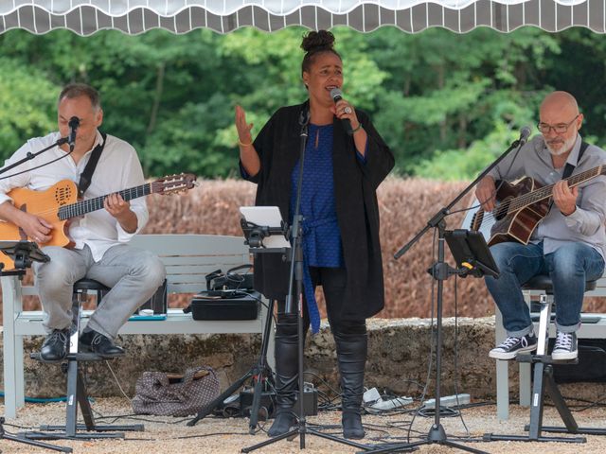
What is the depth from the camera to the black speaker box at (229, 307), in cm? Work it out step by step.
Edge pixels: (189, 305), (259, 305)
Actual size parallel to the image plane ≈ 38.1 cm
Size in pixels = 259 - 189 = 70 px
Focal length ≈ 2040 px
Depth = focal length * actual size / size in pixels = 2040 * 38.1 / 70 = 1110.3 cm
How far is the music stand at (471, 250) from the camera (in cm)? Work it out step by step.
Edge pixels: (445, 231), (498, 276)
Actual size parallel to the image plane ≈ 31.3 cm
Size in pixels = sqrt((498 - 445)^2 + (276 - 231)^2) = 70 px
Depth = focal length * actual size / size in pixels = 2040 * 31.3 / 70 = 912.2 cm
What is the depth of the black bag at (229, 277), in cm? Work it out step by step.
Edge pixels: (205, 277), (253, 276)
Actual size parallel to the image plane ≈ 27.5 cm
Size in pixels = sqrt((253 - 205)^2 + (277 - 276)^2) = 48 px
Depth = focal length * actual size / size in pixels = 2040 * 27.5 / 48 = 1168.8 cm
